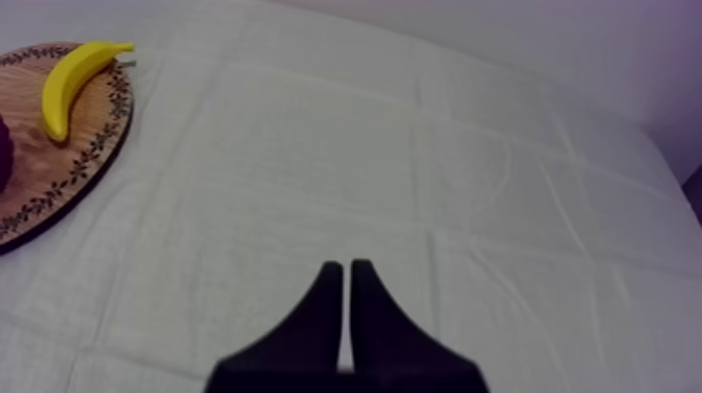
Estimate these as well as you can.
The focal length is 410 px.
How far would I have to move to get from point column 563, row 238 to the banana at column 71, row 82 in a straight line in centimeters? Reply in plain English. Best guess: 53.9cm.
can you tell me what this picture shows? a dark gripper points out over a creased white cloth, with a round wooden board at the left edge holding a yellow banana and part of a dark purplish object.
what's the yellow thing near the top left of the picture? it's a banana, possibly a toy one.
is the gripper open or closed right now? closed, or very nearly
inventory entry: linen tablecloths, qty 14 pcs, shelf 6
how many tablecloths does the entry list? 14 pcs
